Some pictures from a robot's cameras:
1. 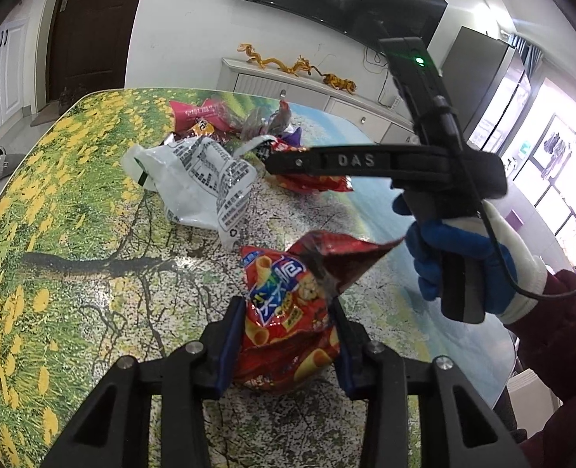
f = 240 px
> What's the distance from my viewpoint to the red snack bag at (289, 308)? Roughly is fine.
9 cm
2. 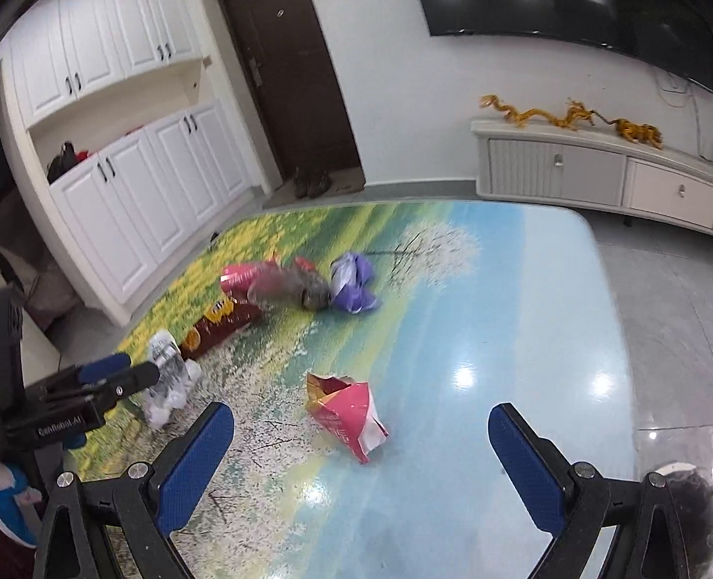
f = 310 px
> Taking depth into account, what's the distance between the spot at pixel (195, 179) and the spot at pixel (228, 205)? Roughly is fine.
37 cm
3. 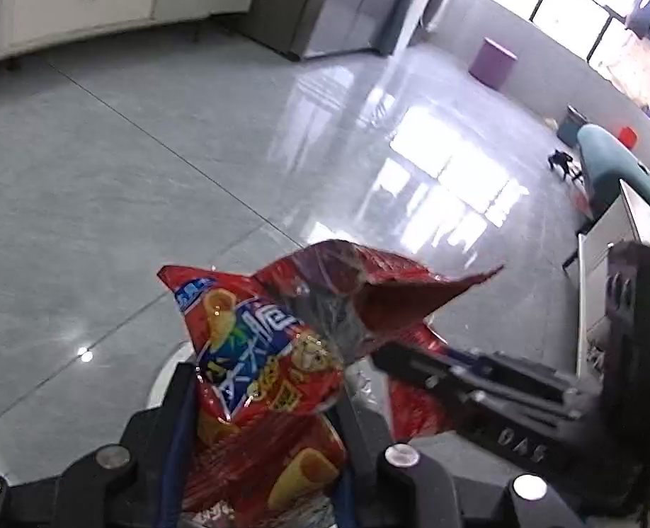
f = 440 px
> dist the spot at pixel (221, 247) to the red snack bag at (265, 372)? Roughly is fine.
83 cm
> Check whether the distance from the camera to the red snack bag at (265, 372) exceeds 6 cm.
yes
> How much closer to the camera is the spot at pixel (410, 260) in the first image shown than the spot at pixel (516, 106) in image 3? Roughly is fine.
311 cm
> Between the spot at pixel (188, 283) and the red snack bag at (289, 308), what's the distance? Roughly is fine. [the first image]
7 cm
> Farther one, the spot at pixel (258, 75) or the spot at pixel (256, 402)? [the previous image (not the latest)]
the spot at pixel (258, 75)
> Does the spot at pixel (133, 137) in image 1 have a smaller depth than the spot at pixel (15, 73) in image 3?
yes
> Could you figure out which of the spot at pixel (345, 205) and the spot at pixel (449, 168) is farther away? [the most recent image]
the spot at pixel (449, 168)
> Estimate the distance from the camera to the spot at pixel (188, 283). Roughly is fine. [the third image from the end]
13 cm
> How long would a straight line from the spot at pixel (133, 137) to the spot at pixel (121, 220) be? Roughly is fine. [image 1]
13 cm
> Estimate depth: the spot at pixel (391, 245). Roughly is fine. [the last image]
115 cm
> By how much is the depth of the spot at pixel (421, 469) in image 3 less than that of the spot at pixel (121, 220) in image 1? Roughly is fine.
6 cm
